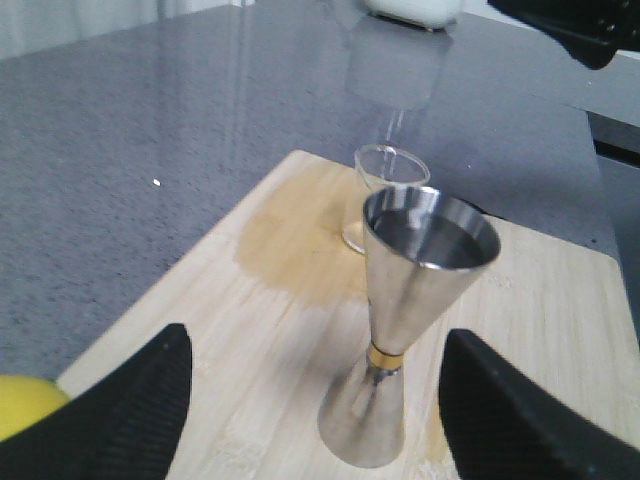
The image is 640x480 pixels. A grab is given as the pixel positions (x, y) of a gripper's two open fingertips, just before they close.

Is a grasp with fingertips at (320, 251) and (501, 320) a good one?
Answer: Yes

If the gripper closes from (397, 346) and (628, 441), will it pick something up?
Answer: No

